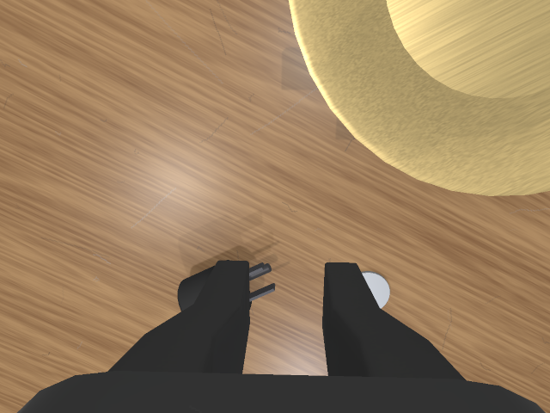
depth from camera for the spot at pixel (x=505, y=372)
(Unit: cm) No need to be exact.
27 cm
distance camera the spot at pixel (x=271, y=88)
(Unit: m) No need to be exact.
0.22 m
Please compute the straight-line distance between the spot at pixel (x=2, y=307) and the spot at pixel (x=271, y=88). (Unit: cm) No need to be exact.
20 cm
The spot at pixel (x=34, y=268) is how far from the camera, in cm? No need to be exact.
26 cm
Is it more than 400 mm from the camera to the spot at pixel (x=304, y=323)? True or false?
false
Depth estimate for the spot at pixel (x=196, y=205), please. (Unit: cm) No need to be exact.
24 cm
